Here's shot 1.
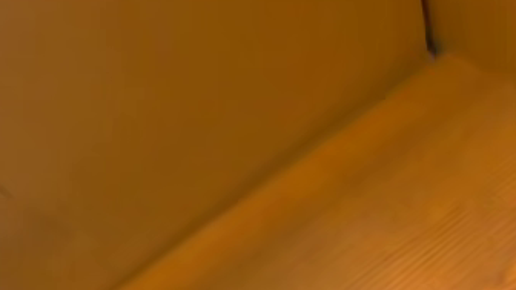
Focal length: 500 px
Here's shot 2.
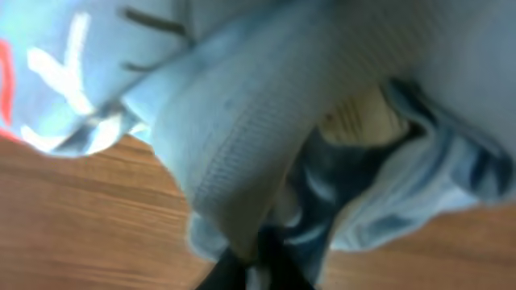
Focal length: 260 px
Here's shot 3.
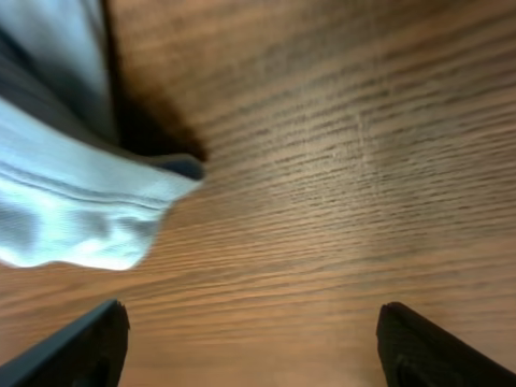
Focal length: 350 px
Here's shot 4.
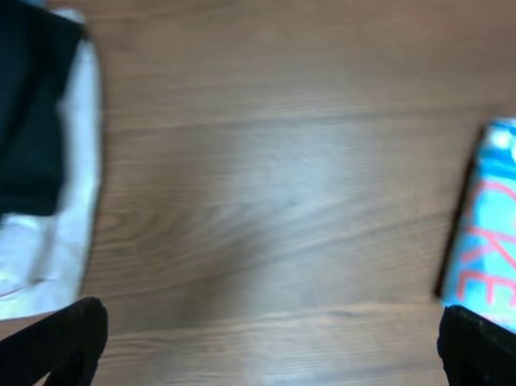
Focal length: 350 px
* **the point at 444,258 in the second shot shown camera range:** 14.7 centimeters.
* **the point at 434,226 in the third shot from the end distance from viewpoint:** 14.0 centimeters.
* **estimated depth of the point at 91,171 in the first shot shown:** 67.5 centimeters.
